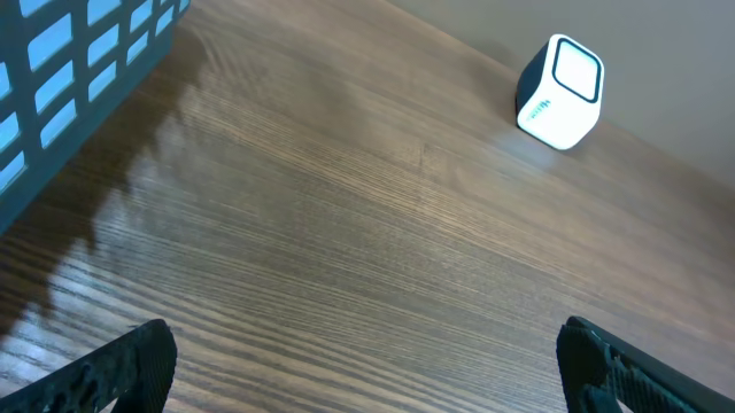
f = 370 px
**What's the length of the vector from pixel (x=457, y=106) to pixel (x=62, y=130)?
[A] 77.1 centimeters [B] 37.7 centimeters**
B

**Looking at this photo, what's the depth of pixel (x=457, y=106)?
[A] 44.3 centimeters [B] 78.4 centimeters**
A

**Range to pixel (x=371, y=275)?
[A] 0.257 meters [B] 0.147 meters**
A

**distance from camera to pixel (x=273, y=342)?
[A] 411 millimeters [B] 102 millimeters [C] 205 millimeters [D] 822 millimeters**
C

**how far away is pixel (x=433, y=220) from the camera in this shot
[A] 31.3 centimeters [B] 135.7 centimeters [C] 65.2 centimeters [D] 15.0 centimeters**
A

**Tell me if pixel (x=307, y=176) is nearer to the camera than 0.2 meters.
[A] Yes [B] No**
B

